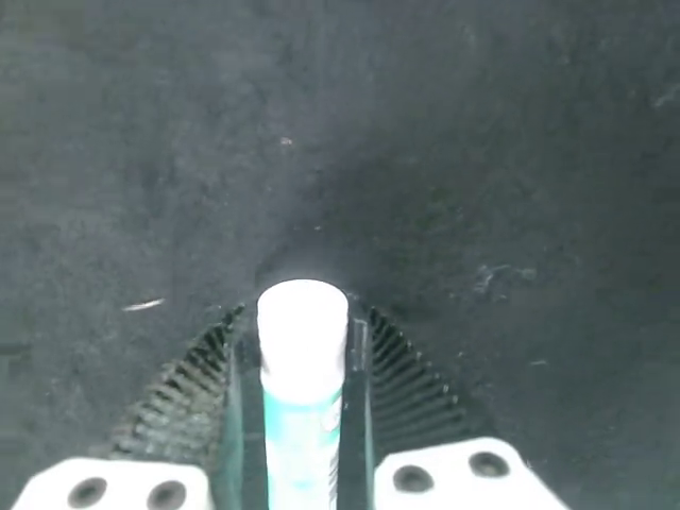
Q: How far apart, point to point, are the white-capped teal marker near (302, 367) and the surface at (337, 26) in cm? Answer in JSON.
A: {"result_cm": 7.6}
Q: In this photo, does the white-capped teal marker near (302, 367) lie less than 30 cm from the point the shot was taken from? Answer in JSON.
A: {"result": true}
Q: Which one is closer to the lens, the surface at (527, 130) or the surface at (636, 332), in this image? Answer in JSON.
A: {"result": "surface at (527, 130)"}
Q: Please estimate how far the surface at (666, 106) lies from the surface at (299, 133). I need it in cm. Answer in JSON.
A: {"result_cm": 8.1}
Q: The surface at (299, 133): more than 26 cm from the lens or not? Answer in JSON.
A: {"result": false}
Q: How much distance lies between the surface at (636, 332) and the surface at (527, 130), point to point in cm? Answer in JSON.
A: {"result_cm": 6.7}
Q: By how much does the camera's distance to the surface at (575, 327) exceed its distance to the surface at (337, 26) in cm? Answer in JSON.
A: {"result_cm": 3.2}
